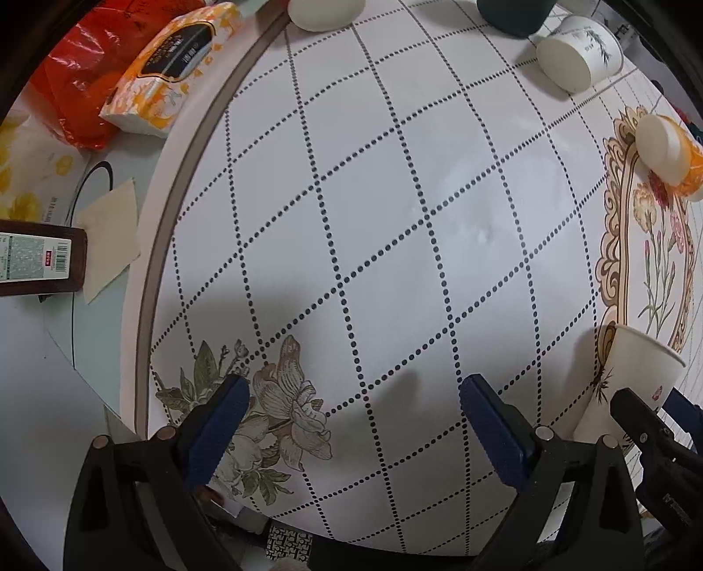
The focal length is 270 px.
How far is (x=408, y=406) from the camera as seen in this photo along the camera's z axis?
15.2cm

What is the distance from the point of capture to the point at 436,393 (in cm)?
15.0

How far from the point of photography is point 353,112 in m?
0.146

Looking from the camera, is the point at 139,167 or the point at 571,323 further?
the point at 139,167

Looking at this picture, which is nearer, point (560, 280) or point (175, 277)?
point (560, 280)

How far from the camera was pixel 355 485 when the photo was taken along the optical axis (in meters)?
0.159

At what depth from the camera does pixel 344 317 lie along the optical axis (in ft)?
0.505

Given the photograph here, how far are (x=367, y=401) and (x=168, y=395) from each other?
163 mm

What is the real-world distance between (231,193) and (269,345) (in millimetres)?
104

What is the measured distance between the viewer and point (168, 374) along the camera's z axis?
171 millimetres

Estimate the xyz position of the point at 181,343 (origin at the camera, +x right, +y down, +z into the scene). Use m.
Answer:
(-0.127, 0.034, 0.168)

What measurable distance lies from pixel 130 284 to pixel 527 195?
1.013 ft

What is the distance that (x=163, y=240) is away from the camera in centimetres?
16.6

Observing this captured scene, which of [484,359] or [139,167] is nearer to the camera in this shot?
[484,359]

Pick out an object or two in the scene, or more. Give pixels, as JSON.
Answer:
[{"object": "tissue pack", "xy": [172, 66]}, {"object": "orange-and-white cup", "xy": [668, 153]}, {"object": "dark green cup", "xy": [514, 17]}, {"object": "white bamboo-print cup", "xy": [579, 57]}]

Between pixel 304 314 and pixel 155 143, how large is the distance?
0.212 m

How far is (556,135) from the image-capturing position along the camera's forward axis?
130 millimetres

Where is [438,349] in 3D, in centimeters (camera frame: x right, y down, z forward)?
(4.9, 3.0, 14.9)
